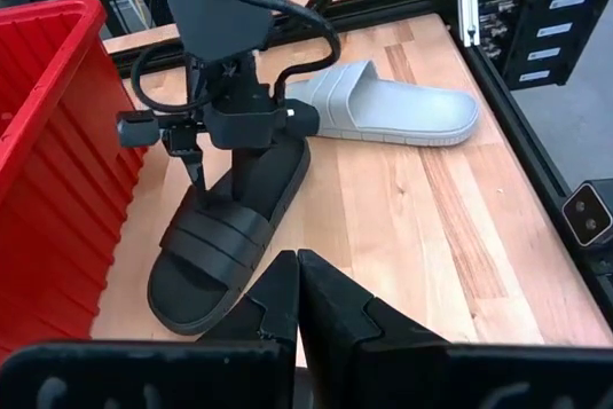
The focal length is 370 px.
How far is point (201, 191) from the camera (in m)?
0.367
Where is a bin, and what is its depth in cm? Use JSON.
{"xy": [12, 172], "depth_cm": 28.3}
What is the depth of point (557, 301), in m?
0.313
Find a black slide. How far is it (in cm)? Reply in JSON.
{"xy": [218, 236], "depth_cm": 36.3}
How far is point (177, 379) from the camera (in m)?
0.035
